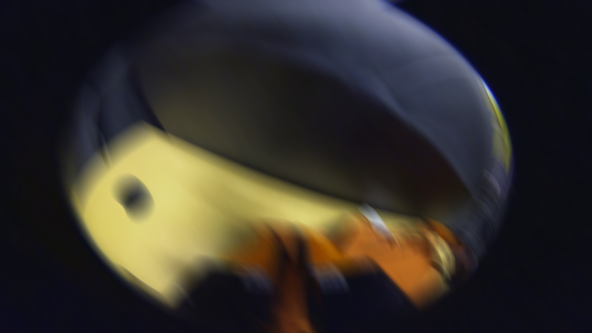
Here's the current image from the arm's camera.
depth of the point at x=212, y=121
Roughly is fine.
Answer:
approx. 0.15 meters
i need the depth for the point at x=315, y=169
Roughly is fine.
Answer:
approx. 0.19 meters
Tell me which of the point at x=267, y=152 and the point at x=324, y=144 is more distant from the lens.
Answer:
the point at x=267, y=152
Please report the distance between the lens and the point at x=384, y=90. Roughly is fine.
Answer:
approx. 0.10 meters
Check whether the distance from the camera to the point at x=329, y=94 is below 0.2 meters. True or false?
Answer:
true
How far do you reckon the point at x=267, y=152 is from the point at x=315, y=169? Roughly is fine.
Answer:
approx. 0.07 meters
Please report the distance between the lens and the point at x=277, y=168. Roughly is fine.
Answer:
approx. 0.20 meters
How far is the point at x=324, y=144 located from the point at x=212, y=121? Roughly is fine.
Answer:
approx. 0.14 meters
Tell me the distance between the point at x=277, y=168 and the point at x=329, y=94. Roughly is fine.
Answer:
approx. 0.13 meters
